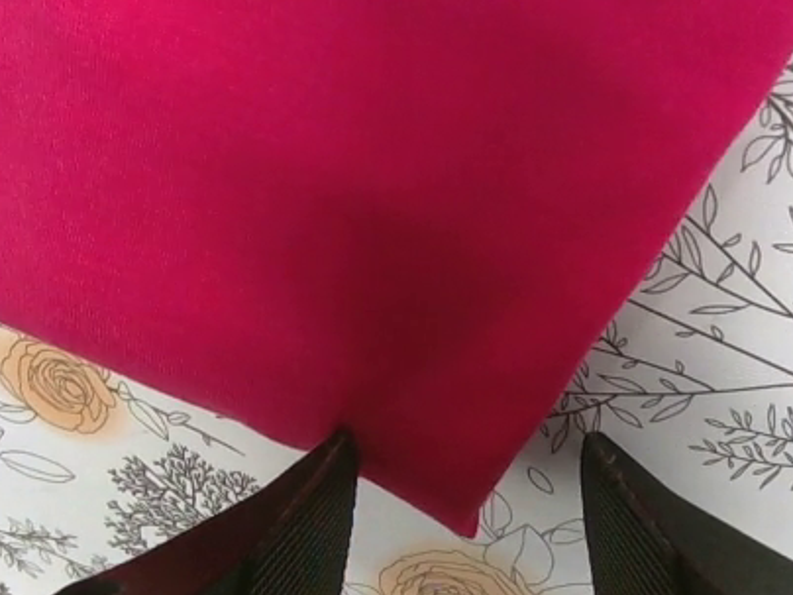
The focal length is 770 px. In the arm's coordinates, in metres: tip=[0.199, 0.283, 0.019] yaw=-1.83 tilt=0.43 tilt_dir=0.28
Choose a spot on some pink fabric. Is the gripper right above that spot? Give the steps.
Pink fabric: pixel (273, 142)
Where the gripper would land: (466, 451)
Error right in the image ~ -0.031 m
Error up in the image ~ 0.059 m
Image right, in the arm's axes = (cos(yaw), sin(yaw)) = (cos(-1.83), sin(-1.83)) = (-0.256, -0.967)
Image up, in the arm's axes = (-sin(yaw), cos(yaw)) = (0.967, -0.256)
Move = error right * image right + error up * image up = -0.031 * (-0.256, -0.967) + 0.059 * (0.967, -0.256) = (0.065, 0.015) m
New position = tip + move = (0.199, 0.283) + (0.065, 0.015) = (0.264, 0.298) m
Length of the move = sqrt(0.065**2 + 0.015**2) = 0.067 m
Lined up (within 0.02 m)? 0.067 >= 0.02, so no
